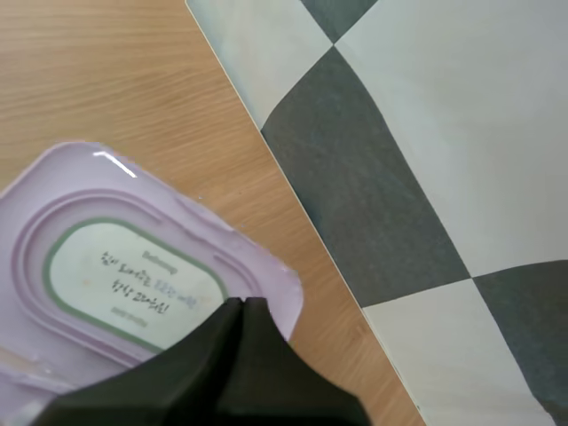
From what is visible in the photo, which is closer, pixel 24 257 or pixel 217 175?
pixel 24 257

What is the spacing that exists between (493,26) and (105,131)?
206mm

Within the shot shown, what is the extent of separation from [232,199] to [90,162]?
0.09 metres

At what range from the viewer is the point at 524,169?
144 mm

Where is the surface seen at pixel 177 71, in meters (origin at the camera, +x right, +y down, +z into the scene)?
(-0.079, -0.104, 0.246)

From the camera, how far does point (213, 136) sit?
9.52 inches

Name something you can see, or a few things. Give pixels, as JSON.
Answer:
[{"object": "raised lid", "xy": [133, 267]}]

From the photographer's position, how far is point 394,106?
18.7cm

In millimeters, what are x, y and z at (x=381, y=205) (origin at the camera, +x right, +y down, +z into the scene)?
(59, -7, 214)

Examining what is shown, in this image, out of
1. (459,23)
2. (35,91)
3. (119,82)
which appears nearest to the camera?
(459,23)

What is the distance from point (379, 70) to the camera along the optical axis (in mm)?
186

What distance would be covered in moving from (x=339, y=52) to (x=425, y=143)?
0.07m

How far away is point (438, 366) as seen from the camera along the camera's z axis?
22.0 cm

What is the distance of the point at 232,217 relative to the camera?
22.6cm

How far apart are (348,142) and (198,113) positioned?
0.354ft

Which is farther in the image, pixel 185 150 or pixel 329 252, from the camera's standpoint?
pixel 329 252

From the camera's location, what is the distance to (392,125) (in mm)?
192

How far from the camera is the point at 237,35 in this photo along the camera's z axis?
25.0 cm
